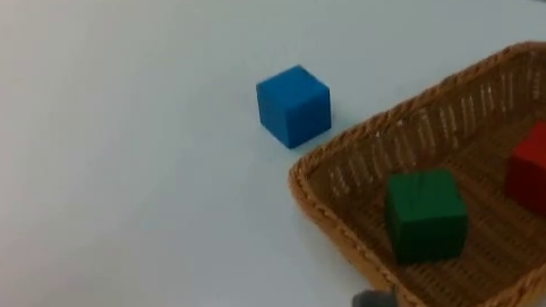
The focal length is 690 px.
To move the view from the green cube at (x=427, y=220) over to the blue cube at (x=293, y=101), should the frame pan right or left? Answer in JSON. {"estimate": "left"}
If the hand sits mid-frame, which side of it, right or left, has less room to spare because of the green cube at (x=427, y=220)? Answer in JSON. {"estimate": "right"}
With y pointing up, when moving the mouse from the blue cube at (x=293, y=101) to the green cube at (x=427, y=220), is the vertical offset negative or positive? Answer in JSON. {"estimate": "negative"}
